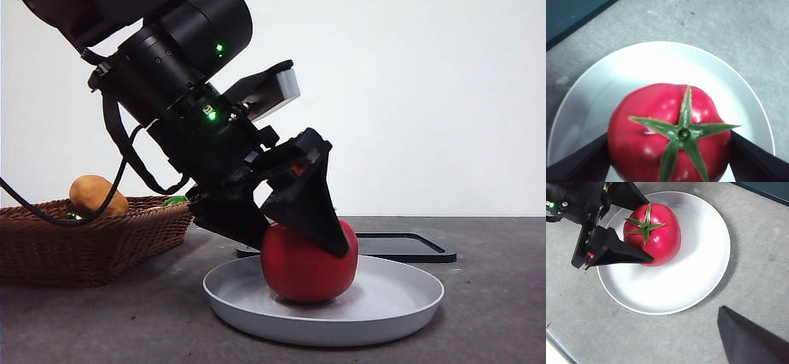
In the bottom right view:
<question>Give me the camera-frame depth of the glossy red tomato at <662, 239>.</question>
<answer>34.0cm</answer>
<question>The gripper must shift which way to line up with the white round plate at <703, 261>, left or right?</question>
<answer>Right</answer>
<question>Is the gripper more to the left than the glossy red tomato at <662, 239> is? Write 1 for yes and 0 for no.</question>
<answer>1</answer>
